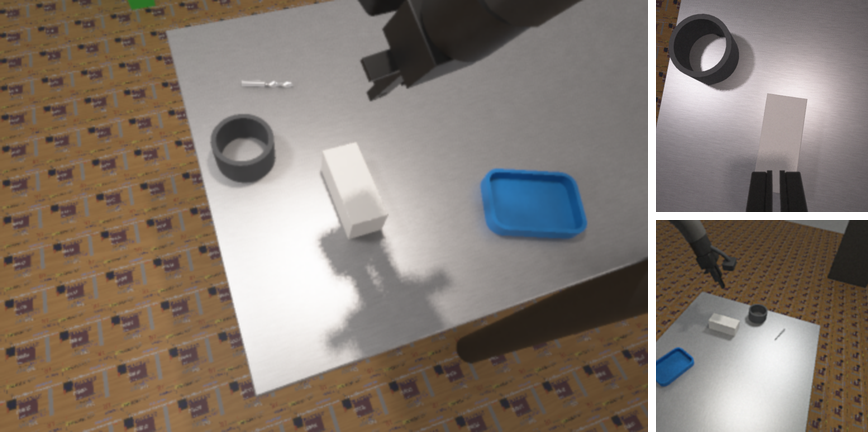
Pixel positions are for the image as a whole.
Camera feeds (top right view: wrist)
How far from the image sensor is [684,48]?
318 millimetres

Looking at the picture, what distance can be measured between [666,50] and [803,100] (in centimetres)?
129.8

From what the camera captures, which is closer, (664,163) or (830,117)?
(830,117)

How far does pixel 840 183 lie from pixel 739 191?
0.492 feet

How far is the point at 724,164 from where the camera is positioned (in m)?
0.314

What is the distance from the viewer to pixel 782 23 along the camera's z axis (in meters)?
0.324

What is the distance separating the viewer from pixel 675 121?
0.329 meters

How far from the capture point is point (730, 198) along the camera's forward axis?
30.9cm

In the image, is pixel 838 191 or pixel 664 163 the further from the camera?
pixel 664 163

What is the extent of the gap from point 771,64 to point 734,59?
0.059m

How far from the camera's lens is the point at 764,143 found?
0.261m

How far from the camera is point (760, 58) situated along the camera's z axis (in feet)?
1.058

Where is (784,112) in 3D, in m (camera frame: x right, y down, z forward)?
(0.029, 0.008, 0.261)

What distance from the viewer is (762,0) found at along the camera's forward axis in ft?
1.084

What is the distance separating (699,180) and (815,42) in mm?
280

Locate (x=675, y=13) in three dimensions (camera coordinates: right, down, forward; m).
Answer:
(-0.561, -0.608, 1.332)

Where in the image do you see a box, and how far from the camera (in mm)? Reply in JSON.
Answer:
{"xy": [781, 135], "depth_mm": 259}
